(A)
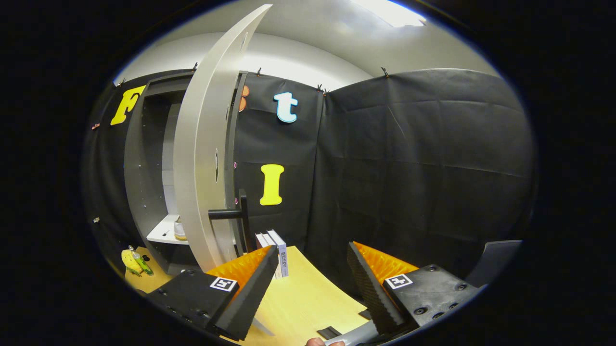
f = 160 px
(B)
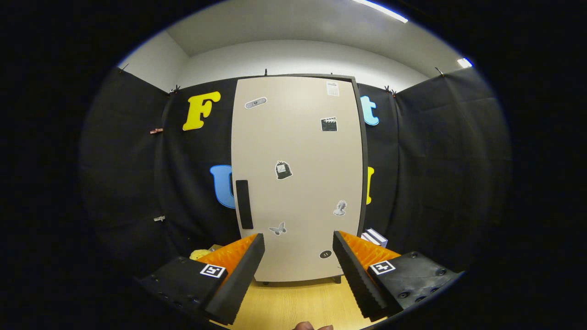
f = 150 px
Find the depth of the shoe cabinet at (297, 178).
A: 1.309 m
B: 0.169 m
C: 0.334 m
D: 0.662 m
C
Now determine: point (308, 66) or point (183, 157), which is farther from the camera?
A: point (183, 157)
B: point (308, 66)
B
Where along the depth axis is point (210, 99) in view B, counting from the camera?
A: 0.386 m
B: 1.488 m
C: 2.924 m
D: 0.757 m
D
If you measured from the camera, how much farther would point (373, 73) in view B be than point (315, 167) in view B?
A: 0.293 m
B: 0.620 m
B
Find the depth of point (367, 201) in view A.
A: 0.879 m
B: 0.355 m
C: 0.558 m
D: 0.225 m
A
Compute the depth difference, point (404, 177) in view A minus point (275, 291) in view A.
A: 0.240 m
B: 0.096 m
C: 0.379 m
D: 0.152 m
A
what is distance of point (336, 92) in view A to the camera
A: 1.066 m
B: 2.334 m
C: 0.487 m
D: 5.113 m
A
